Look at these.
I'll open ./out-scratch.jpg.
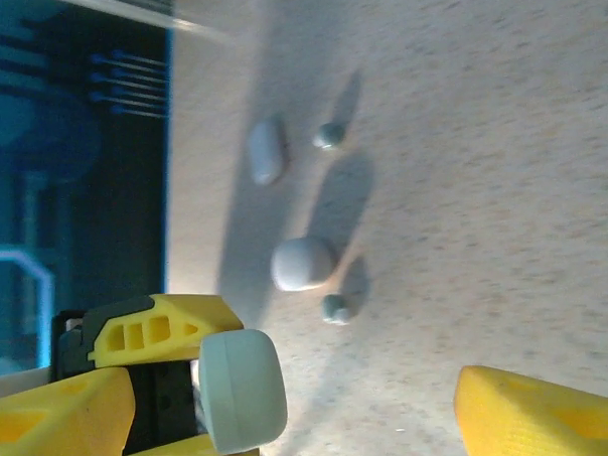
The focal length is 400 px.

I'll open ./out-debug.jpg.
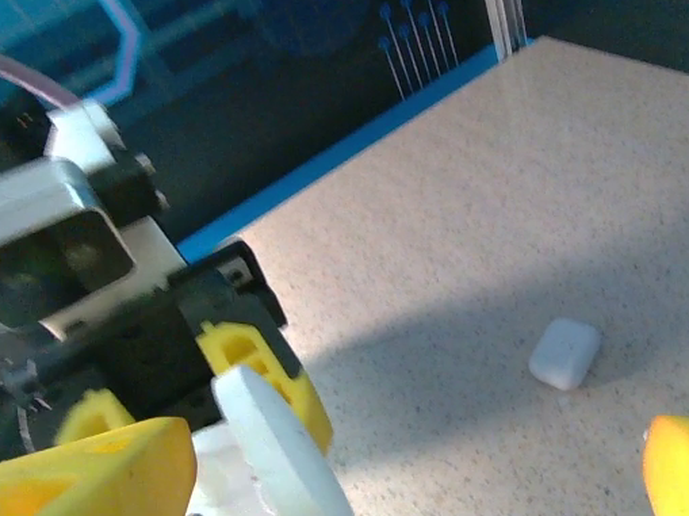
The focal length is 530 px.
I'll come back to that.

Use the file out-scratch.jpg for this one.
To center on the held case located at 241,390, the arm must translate left.
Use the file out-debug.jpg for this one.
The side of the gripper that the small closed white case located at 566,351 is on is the right.
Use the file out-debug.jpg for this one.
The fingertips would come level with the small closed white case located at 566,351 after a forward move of 11 inches.
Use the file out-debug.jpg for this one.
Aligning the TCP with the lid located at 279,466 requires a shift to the left.
